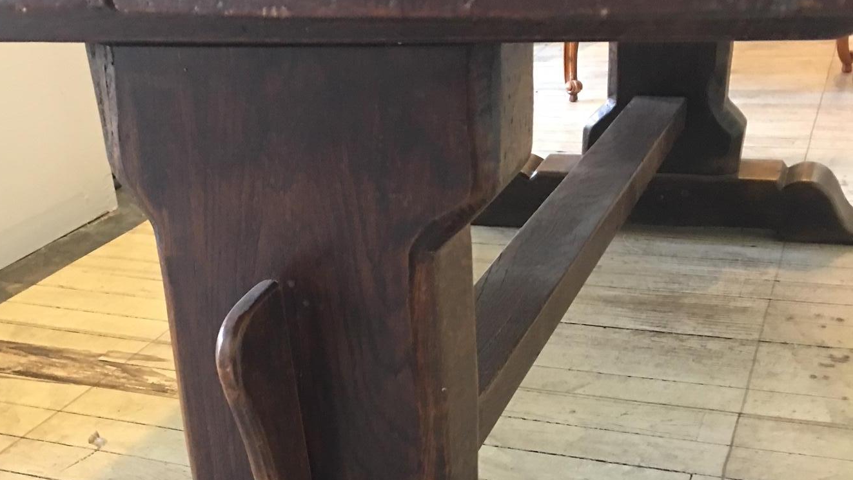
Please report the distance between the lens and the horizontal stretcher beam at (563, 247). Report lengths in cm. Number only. 191.1
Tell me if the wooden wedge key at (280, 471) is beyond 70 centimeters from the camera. yes
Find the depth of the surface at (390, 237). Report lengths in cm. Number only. 117.3
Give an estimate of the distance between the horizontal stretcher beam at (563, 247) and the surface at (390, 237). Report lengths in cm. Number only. 77.3
